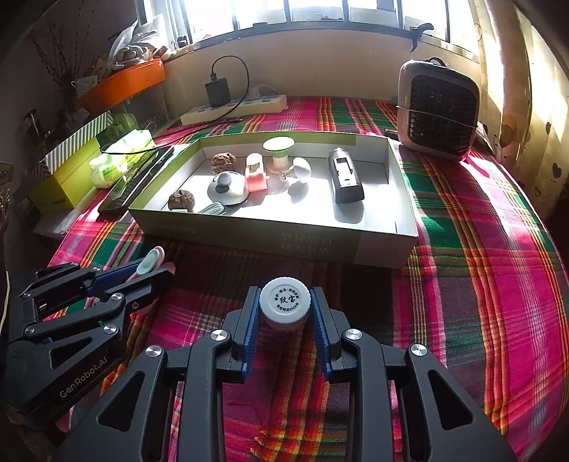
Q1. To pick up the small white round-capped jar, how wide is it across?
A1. 2.6 cm

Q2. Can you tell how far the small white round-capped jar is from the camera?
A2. 10.9 cm

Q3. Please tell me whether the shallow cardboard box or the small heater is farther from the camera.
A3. the small heater

